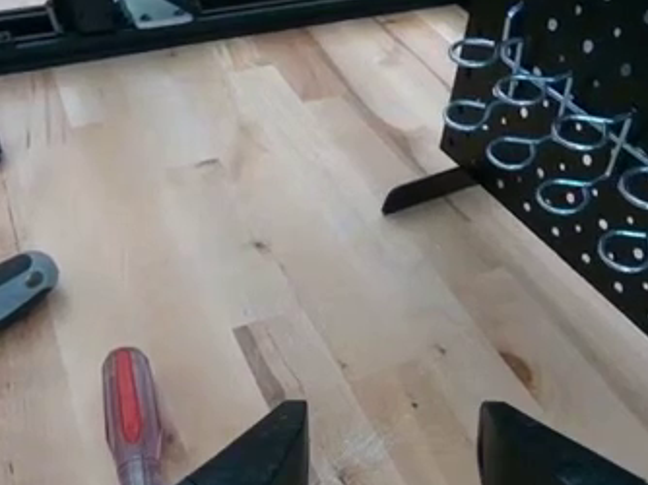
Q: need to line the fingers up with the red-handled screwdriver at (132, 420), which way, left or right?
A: Left.
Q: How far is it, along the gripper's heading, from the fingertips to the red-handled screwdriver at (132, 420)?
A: 6.1 inches.
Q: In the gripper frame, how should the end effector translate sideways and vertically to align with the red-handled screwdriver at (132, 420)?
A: Left: 4.1 inches, then down: 3.5 inches.
